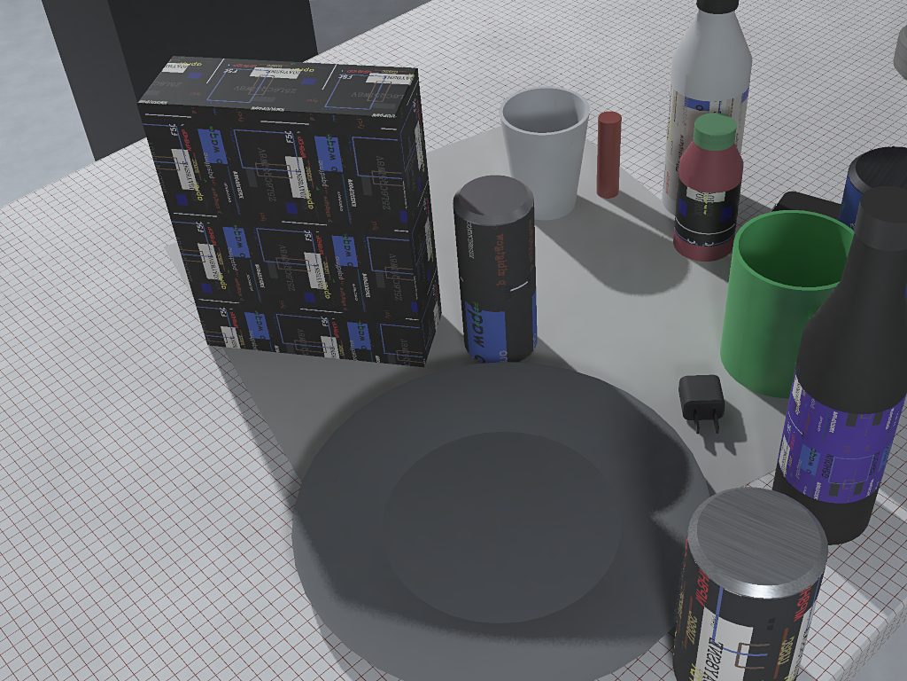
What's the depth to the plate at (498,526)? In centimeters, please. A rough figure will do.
approx. 71 cm
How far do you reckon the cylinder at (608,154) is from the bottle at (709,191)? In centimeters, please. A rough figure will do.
approx. 11 cm
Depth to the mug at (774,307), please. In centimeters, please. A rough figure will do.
approx. 73 cm
